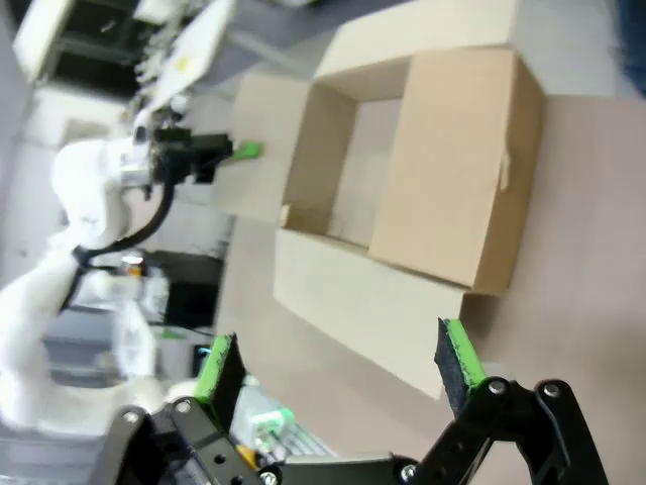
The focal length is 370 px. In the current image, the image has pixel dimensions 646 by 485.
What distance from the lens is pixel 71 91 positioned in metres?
3.664

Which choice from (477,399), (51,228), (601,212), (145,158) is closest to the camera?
(477,399)

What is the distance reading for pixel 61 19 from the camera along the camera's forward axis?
3.199 metres

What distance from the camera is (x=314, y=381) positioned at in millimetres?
637

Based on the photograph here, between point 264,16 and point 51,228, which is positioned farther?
point 51,228

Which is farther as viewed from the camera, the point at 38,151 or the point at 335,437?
the point at 38,151

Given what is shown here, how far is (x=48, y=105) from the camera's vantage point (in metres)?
3.518

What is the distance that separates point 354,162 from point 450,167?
0.297 m

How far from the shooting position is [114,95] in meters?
4.053

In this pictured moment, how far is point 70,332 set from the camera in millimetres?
3915

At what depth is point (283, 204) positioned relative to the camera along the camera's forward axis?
0.568m

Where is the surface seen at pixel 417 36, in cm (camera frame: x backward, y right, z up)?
(-39.7, 11.7, 26.7)

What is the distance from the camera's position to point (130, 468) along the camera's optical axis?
0.075 metres

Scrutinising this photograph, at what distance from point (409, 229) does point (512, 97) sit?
0.171 metres

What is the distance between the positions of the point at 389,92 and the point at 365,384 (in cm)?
45.8

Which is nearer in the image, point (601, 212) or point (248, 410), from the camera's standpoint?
point (601, 212)

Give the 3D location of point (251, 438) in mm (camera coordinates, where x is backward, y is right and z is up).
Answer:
(-854, -186, -483)

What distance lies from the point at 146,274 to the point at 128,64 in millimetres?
3789

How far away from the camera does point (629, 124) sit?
0.921ft

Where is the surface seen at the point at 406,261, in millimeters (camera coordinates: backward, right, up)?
(-367, 84, -11)

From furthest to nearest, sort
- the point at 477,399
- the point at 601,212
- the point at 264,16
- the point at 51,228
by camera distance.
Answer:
the point at 51,228 > the point at 264,16 > the point at 601,212 > the point at 477,399

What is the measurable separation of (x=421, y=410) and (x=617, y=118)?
1.458ft

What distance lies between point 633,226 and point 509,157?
0.521 feet
